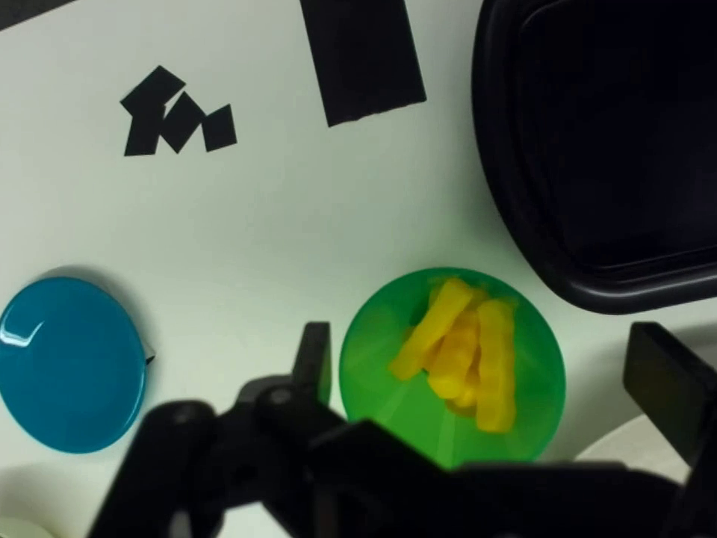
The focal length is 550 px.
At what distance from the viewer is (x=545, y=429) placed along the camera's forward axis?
197mm

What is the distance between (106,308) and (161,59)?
5.32 inches

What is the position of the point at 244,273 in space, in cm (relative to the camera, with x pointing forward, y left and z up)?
(28.6, 5.9, -0.2)

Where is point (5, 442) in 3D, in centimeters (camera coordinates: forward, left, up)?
(33.0, 20.9, -10.3)

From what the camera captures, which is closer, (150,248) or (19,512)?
(150,248)

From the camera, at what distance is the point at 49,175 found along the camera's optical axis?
0.309 meters

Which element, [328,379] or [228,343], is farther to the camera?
[228,343]

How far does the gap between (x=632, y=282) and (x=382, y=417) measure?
0.114m

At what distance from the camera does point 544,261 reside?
0.730 feet

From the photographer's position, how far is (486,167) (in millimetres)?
227

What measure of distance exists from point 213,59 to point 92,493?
25.2 centimetres

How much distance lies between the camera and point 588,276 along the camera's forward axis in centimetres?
22.2

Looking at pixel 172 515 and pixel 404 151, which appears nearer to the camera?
pixel 172 515

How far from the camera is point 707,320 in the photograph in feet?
0.780

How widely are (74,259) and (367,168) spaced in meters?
0.173

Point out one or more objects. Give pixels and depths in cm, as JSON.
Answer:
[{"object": "blue disc", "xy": [71, 373], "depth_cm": 30.8}]

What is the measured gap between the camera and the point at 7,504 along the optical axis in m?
0.333

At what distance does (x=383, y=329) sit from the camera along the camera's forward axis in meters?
0.219
